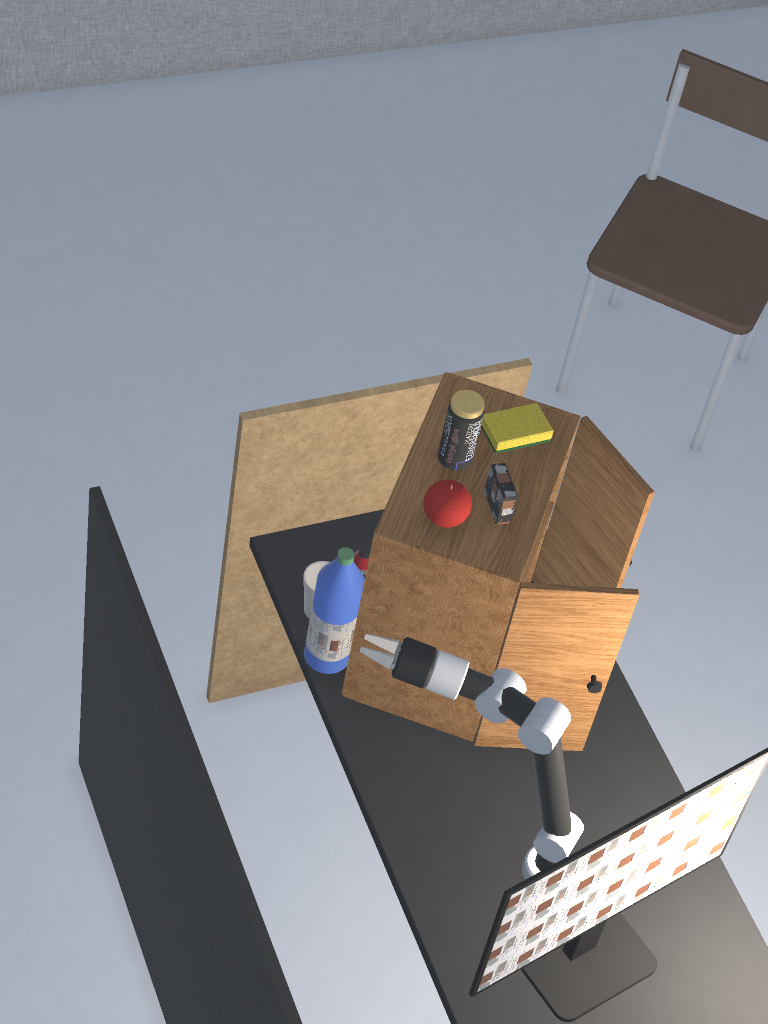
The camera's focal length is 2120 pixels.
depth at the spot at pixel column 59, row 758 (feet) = 15.2
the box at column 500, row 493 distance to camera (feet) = 11.9
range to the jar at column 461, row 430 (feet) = 12.0
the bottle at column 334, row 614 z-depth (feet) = 12.8
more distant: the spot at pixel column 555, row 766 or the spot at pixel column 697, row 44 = spot at pixel column 697, row 44
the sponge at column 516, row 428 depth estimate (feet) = 12.4
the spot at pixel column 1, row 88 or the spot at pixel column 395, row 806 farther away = spot at pixel column 1, row 88
